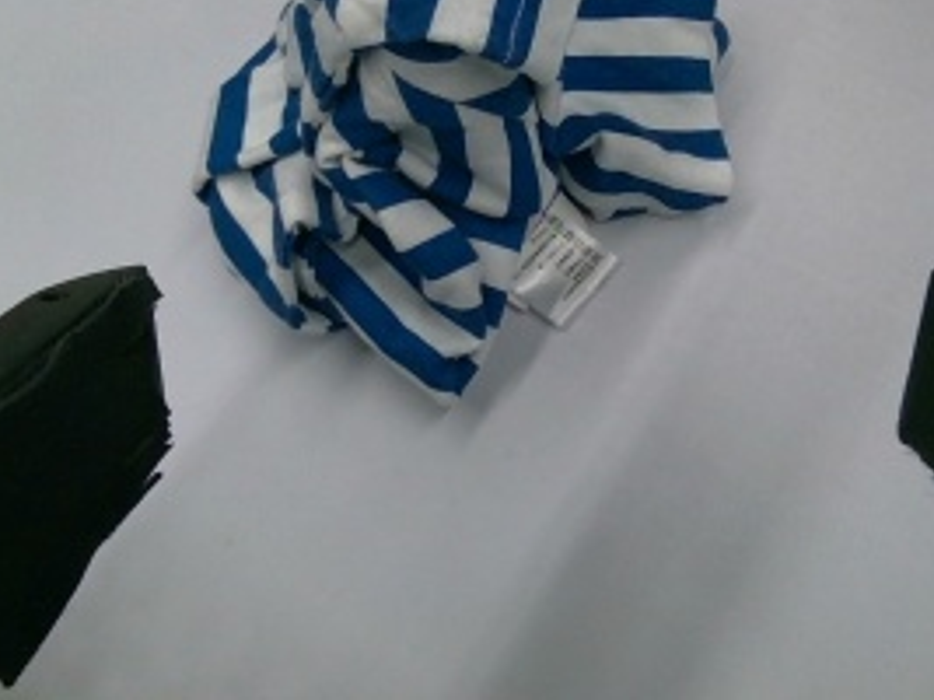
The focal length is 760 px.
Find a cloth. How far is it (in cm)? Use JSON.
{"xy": [453, 124], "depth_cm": 15.7}
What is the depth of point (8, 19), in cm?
27.4
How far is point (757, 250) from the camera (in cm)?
20.0
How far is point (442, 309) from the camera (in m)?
0.181
